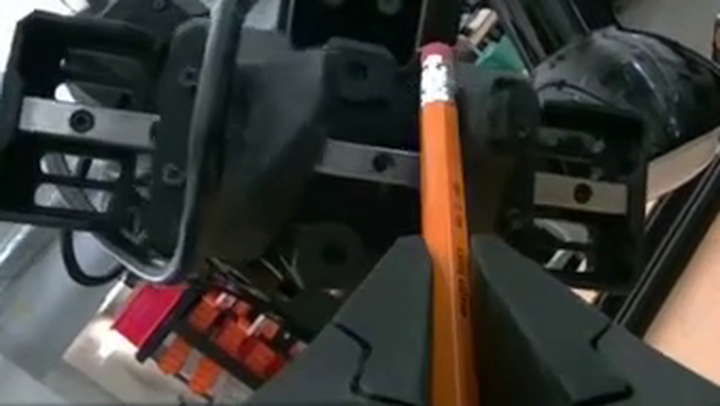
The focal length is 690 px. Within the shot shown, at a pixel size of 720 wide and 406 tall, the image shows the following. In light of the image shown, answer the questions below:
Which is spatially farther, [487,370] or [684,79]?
[684,79]

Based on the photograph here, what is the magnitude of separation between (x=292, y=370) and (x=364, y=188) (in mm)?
116

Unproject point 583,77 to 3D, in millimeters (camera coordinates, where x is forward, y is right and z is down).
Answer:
(359, 119, -67)

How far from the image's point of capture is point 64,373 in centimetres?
434.7

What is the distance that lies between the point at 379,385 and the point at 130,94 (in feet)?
0.51

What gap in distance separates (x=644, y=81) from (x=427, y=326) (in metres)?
0.31

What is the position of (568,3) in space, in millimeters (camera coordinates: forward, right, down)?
(365, 114, -109)

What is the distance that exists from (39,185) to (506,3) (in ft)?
0.92

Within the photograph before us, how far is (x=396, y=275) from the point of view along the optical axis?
89 mm

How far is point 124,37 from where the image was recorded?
0.19 meters

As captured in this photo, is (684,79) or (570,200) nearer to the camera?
(570,200)

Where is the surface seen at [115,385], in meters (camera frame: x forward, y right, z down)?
(4.370, -1.505, 1.119)

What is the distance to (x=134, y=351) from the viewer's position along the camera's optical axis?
8.736ft

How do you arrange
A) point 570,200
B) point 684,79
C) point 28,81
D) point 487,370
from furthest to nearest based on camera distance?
1. point 684,79
2. point 570,200
3. point 28,81
4. point 487,370

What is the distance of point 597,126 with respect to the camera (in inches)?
8.38

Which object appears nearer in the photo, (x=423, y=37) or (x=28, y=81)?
(x=28, y=81)

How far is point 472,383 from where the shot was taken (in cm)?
8.8

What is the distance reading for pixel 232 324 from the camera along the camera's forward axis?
2508 mm

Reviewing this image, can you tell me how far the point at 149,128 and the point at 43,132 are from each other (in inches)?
1.04

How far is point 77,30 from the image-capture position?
187mm

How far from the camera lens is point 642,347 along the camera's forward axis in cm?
6.9

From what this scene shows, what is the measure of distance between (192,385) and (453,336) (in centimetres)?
269.8

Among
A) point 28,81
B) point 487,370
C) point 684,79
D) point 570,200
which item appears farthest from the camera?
point 684,79
